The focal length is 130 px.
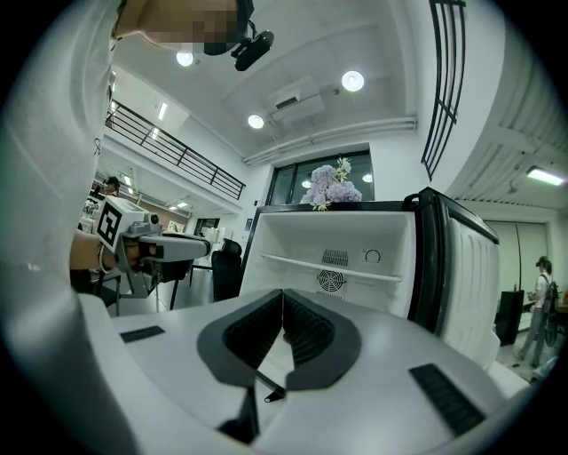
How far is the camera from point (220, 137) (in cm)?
425.5

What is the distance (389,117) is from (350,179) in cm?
219.4

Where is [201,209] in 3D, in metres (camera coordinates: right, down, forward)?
(-3.529, -0.639, 5.249)

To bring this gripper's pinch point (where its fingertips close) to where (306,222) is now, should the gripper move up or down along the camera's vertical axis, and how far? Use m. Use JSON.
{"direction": "up", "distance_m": 0.057}

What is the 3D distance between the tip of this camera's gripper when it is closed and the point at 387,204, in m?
0.250

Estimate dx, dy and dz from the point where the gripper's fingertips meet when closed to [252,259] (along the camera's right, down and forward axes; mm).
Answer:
(-83, 51, 268)

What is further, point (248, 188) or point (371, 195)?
point (248, 188)

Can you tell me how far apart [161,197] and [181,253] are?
6768 mm

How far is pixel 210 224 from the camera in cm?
584.2

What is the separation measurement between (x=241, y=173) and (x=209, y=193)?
5.765 feet

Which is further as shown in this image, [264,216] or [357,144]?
[357,144]

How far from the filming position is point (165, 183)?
10.945 feet

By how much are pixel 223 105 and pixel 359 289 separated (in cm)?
572.8

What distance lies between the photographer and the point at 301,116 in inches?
135.06

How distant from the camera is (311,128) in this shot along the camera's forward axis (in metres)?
3.992

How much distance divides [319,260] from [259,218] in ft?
0.856

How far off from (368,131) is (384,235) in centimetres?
449.0

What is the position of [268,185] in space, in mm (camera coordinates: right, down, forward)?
(-571, -1458, 4903)

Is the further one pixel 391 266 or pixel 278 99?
pixel 278 99

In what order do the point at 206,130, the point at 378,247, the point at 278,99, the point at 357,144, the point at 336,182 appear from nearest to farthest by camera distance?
the point at 336,182
the point at 378,247
the point at 278,99
the point at 357,144
the point at 206,130

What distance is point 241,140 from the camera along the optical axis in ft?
16.094

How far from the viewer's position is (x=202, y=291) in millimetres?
2392

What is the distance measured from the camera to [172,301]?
123.1 cm

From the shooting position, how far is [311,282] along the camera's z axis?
450 millimetres

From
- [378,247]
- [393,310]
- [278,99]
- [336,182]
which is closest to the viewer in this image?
[393,310]

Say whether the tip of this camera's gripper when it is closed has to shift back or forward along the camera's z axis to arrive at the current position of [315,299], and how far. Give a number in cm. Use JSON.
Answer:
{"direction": "back", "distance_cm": 2.0}

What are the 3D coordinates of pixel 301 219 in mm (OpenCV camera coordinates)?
(46, -13, 346)
